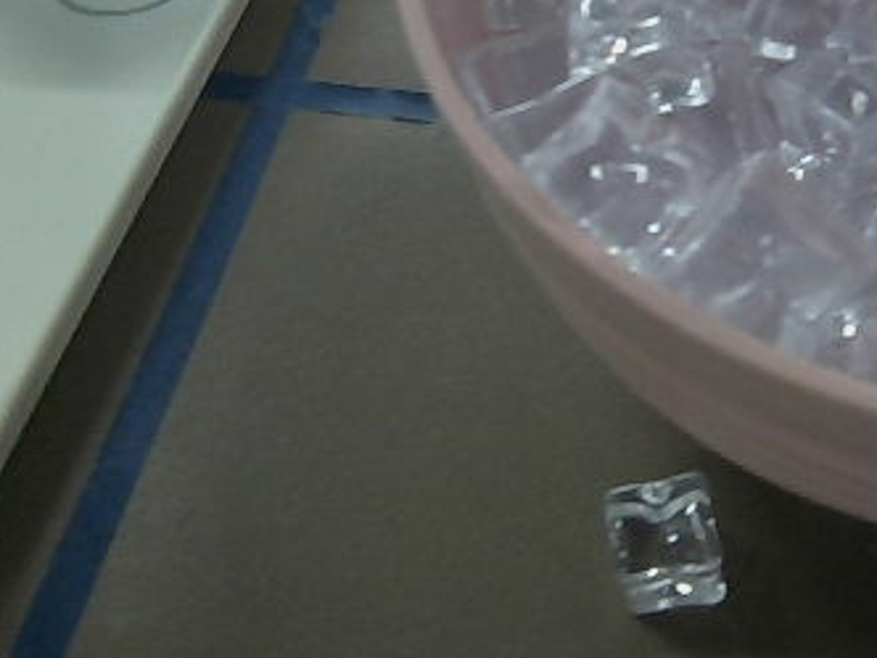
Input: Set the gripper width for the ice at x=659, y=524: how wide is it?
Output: 0.8 inches
